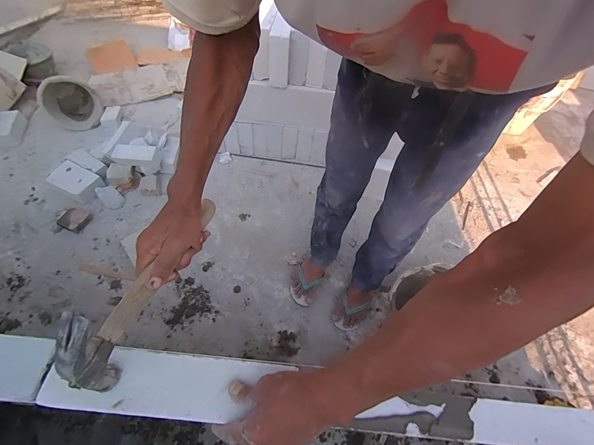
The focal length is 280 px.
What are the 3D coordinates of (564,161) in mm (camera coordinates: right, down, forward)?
(1508, -346, 1562)

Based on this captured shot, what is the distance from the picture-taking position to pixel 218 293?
1072mm

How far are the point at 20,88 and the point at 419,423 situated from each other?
7.522ft

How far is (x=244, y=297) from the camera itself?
1067 millimetres

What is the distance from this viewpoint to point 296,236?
1246 mm

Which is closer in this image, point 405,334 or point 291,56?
point 405,334

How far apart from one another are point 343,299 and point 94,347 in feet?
2.82

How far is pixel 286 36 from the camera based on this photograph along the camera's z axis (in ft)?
3.30

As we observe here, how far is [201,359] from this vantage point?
0.39m

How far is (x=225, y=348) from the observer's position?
3.174 ft

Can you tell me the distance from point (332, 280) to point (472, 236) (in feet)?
2.38

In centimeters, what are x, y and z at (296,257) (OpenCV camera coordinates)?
(-0.2, 15.1, 118.6)

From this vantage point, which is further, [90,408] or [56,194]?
[56,194]

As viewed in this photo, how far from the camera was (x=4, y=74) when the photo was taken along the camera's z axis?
1440mm

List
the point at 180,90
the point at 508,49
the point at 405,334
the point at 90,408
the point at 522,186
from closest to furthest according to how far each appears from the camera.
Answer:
the point at 508,49
the point at 405,334
the point at 90,408
the point at 522,186
the point at 180,90

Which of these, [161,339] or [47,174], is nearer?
[161,339]

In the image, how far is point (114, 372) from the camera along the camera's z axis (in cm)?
35.1

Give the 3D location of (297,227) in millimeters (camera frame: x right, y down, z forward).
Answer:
(3, 22, 1275)

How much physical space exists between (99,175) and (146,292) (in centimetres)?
123.1

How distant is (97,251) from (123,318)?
1.00 m

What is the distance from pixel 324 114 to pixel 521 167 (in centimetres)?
118.4

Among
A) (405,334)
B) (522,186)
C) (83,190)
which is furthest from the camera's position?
(522,186)

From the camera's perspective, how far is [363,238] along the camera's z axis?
4.076 feet
